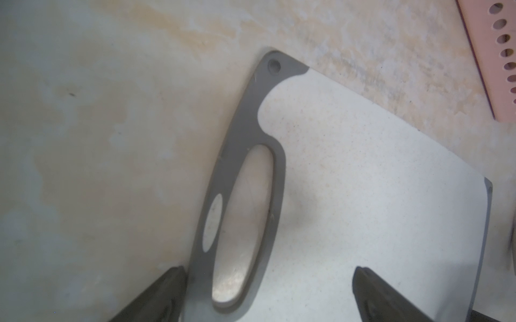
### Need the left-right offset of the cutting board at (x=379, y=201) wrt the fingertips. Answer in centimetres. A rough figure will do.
right: 9 cm

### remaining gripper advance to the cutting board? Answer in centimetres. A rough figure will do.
about 5 cm

